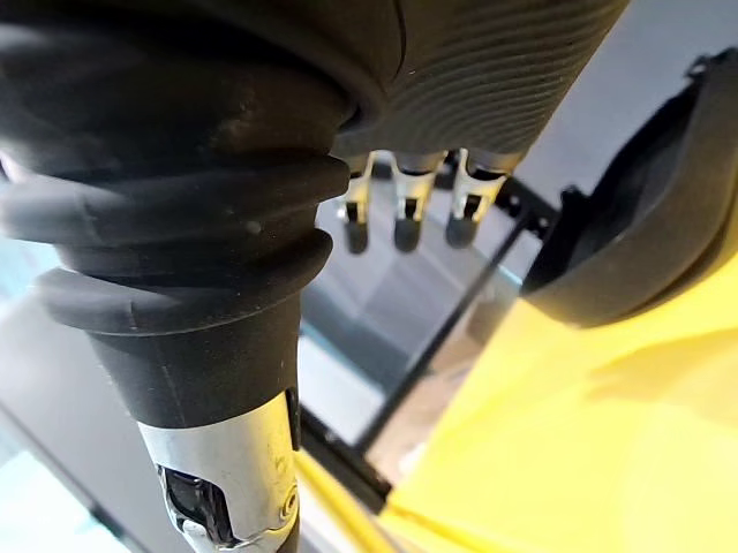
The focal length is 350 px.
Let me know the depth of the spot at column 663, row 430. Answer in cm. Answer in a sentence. The z-distance from the camera to the spot at column 663, row 430 is 17.3 cm.
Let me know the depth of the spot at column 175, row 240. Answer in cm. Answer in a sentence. The z-distance from the camera to the spot at column 175, row 240 is 4.8 cm.
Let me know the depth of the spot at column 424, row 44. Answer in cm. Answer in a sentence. The z-distance from the camera to the spot at column 424, row 44 is 6.0 cm.
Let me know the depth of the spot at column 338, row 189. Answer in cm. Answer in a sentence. The z-distance from the camera to the spot at column 338, row 189 is 6.5 cm.
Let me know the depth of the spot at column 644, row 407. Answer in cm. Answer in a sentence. The z-distance from the camera to the spot at column 644, row 407 is 18.7 cm.
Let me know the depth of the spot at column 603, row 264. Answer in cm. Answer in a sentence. The z-distance from the camera to the spot at column 603, row 264 is 23.6 cm.
